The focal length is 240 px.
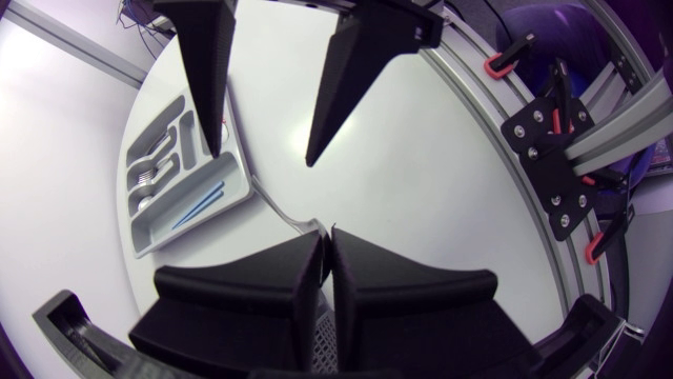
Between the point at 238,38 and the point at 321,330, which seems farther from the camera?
the point at 238,38

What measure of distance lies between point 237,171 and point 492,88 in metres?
0.389

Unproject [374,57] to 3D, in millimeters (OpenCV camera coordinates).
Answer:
(21, -49, 93)

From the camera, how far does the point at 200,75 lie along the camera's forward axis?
8.2 cm

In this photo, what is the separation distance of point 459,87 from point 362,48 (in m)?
0.239

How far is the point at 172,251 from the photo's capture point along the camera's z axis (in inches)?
15.76

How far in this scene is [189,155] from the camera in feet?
1.272

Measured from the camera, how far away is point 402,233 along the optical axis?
0.889ft

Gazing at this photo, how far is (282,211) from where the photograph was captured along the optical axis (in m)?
0.330

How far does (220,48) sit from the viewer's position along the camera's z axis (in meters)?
0.082

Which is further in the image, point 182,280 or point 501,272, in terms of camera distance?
point 501,272

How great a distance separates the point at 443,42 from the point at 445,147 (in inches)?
5.68

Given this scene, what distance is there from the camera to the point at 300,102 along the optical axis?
0.357 m

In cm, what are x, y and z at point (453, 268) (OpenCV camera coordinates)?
(15.2, 11.6, 24.0)

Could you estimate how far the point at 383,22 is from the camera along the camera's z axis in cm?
8.6

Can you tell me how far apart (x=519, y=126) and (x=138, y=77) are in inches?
40.68

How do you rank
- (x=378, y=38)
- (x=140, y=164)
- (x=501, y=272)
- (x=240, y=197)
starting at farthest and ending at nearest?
(x=140, y=164), (x=240, y=197), (x=501, y=272), (x=378, y=38)

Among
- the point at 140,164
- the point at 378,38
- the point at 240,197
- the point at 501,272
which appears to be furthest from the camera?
the point at 140,164

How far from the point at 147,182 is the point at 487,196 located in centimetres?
61.9

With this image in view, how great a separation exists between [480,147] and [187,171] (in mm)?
442

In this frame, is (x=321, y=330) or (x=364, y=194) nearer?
(x=321, y=330)

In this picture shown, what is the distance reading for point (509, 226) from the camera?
8.83 inches

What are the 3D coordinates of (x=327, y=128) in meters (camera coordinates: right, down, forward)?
(0.000, -0.020, 0.111)
